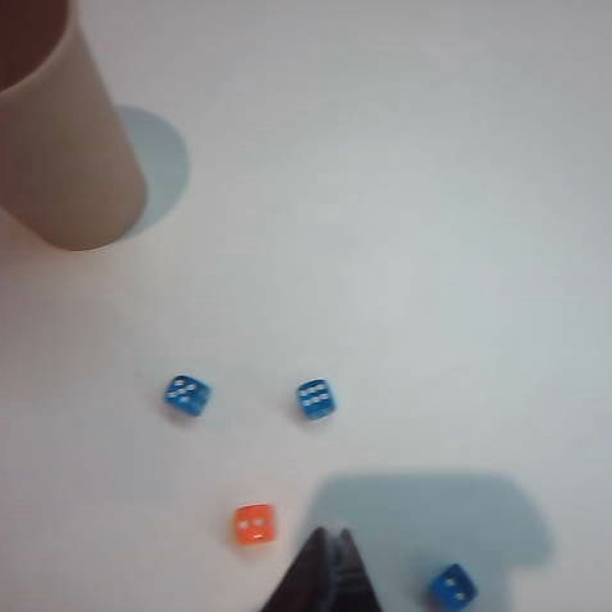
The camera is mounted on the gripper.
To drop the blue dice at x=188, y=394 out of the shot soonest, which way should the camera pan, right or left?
right
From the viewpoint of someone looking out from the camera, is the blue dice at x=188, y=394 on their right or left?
left
